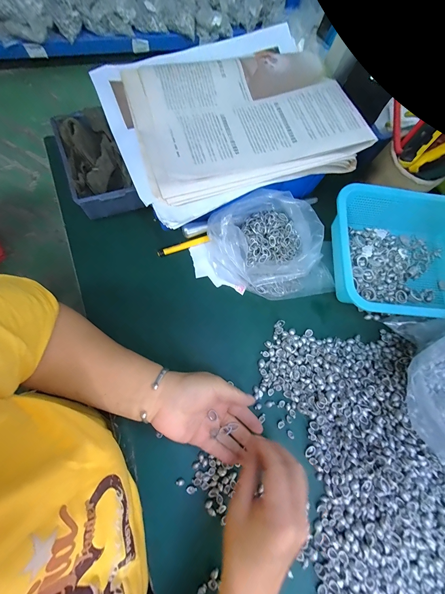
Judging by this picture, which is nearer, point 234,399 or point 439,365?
point 234,399

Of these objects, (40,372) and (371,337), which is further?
(371,337)

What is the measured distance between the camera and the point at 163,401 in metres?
0.252

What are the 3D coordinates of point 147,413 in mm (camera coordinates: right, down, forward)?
(-77, 120, 251)

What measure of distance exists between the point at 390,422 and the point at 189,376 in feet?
0.930

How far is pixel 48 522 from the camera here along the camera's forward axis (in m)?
0.147

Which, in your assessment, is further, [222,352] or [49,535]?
[222,352]

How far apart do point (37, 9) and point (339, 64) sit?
1607mm

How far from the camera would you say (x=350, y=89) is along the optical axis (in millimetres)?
348

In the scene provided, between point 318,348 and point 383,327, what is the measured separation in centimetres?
12.3

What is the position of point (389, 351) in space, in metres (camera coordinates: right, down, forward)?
(0.256, 0.083, 0.375)

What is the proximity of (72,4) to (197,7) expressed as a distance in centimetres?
58.6

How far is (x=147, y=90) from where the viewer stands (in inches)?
12.15

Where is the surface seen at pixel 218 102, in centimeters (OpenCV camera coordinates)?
(-0.6, -25.6, 32.2)

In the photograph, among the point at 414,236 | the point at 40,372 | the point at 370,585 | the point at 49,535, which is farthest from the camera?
the point at 414,236

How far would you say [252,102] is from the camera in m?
0.327

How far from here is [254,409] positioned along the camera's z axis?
0.332 metres

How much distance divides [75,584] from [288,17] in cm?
203.5

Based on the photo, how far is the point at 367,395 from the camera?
1.098ft

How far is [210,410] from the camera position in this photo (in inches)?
11.35

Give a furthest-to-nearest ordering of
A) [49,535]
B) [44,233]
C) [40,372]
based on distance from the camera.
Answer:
[44,233], [40,372], [49,535]

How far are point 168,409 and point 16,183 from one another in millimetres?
1498

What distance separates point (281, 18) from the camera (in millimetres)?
1275
